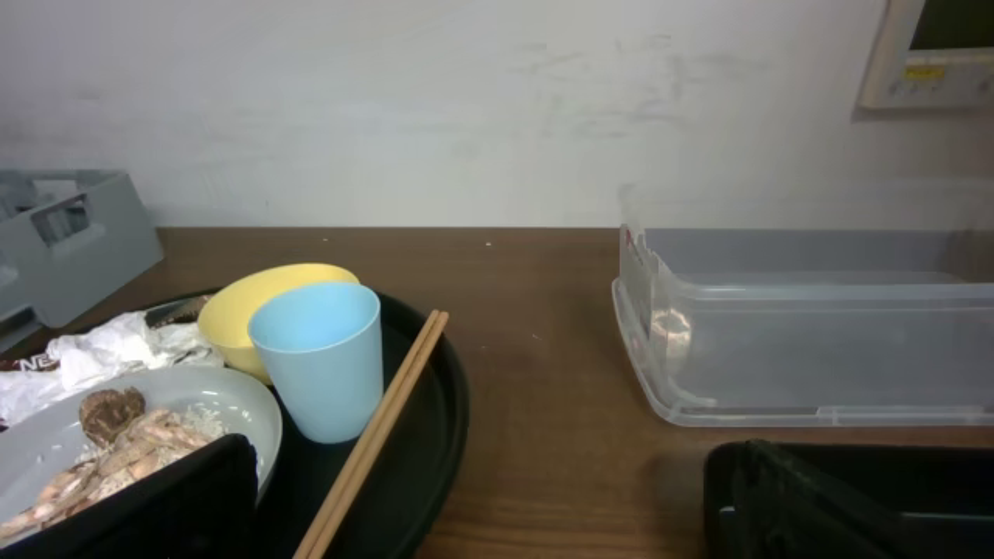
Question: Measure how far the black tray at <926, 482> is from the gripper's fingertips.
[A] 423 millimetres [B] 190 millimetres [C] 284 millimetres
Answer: C

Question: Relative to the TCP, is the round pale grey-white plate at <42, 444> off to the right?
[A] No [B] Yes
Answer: A

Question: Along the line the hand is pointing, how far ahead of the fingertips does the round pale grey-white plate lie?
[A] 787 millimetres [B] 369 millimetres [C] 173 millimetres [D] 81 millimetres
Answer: C

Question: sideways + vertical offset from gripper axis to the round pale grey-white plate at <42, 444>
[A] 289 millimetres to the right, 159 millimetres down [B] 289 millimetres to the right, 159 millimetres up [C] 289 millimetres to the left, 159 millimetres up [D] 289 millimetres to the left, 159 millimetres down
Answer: D

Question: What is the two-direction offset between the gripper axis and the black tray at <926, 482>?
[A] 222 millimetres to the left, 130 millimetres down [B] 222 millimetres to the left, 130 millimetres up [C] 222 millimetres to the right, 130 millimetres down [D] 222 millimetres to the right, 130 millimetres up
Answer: C

